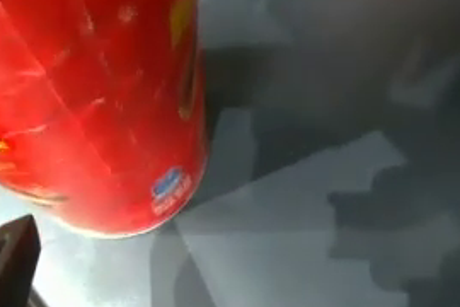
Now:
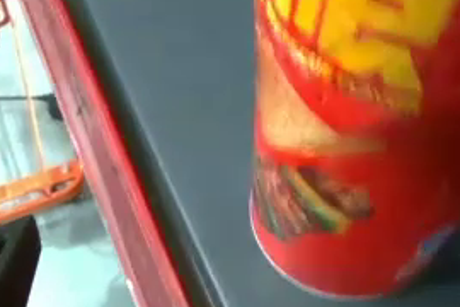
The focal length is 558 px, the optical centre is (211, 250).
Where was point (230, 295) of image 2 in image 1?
hidden
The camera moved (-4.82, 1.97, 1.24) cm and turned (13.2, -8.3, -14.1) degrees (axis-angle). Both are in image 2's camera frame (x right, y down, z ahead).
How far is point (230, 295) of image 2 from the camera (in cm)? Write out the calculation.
In image 1: hidden, so can't triangulate
Estimated depth ~ 19.8 cm
